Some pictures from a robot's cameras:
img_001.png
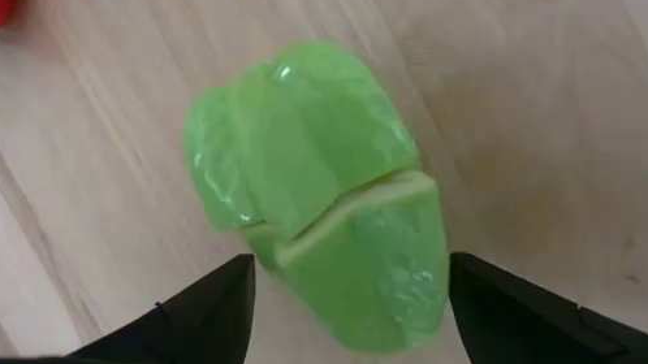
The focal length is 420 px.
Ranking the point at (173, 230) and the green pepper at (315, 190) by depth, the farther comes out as the point at (173, 230).
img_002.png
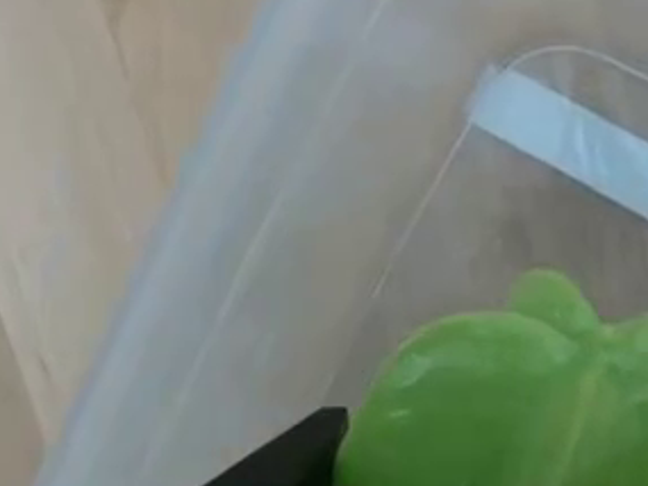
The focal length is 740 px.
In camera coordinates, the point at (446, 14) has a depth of 0.142 m.
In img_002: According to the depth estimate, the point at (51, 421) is 0.169 m from the camera.
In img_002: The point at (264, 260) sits 0.154 m from the camera.
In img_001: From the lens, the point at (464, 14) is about 0.104 m away.
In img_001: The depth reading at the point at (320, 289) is 0.088 m.
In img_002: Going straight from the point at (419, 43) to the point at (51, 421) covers 0.113 m.
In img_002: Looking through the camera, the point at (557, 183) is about 0.135 m away.
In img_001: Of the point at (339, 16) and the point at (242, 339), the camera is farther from the point at (339, 16).
